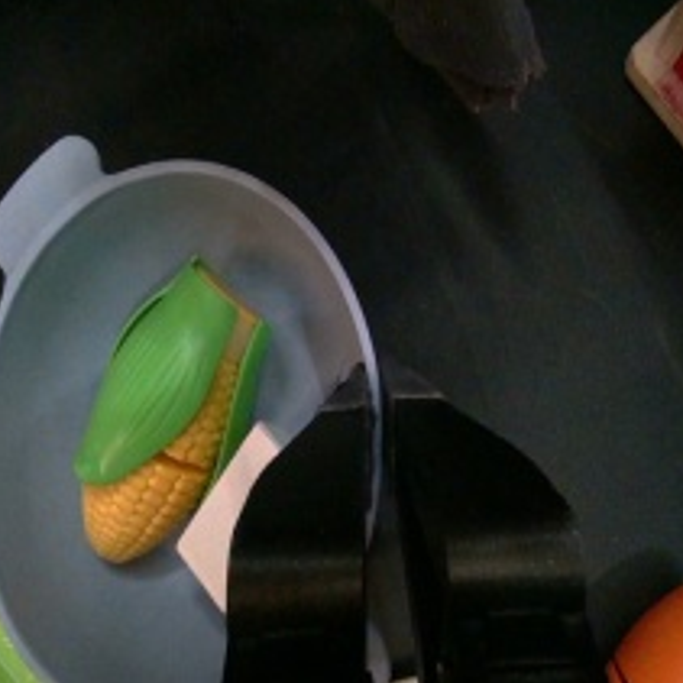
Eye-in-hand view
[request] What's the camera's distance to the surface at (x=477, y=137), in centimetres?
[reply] 22.0 centimetres
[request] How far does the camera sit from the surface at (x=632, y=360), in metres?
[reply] 0.194 metres
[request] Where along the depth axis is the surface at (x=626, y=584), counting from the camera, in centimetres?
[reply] 18.0 centimetres
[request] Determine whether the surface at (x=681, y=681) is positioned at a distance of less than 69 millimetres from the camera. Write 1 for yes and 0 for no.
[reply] 0
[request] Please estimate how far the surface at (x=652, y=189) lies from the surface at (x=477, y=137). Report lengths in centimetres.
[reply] 7.4 centimetres
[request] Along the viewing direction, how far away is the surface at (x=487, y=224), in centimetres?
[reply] 21.2 centimetres
